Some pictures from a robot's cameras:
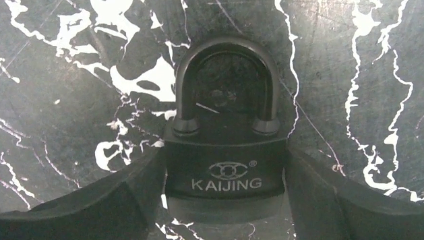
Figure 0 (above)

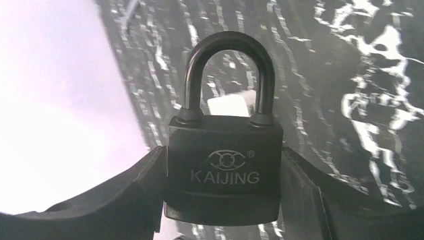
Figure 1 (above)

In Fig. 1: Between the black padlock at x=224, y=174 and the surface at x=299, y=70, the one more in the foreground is the black padlock at x=224, y=174.
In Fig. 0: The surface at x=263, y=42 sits 118 mm from the camera.
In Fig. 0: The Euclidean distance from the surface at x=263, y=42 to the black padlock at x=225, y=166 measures 54 mm.
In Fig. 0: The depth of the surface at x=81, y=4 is 110 mm.
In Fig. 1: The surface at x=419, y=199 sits 195 mm from the camera.
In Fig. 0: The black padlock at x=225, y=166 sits 124 mm from the camera.
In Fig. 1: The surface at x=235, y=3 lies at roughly 295 mm from the camera.
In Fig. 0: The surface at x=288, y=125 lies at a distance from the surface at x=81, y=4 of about 104 mm.
